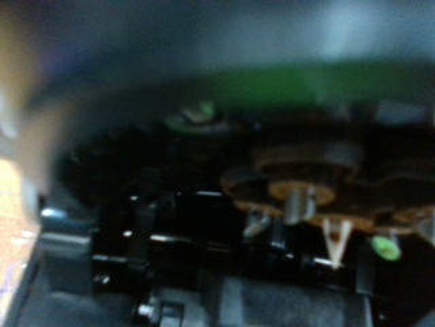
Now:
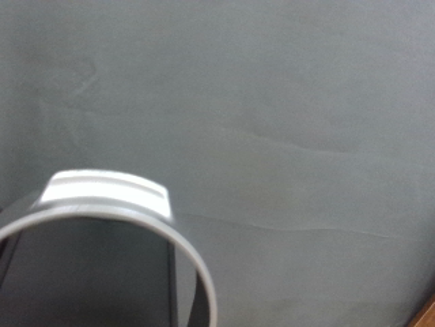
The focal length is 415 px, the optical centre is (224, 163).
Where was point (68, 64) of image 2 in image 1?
out of view
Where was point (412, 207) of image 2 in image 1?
out of view
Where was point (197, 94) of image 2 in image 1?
out of view
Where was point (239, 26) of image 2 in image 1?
out of view
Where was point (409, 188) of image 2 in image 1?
out of view
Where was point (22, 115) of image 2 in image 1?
out of view
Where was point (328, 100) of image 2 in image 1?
out of view
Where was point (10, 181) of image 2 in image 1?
out of view
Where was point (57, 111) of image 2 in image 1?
out of view
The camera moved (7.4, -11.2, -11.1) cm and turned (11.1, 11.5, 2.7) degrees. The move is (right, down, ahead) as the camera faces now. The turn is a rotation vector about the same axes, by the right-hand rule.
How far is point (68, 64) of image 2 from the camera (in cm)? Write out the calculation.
In image 1: out of view, so can't triangulate
Depth ≈ 42.1 cm
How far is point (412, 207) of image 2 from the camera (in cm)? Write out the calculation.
In image 1: out of view, so can't triangulate
Depth ≈ 63.3 cm
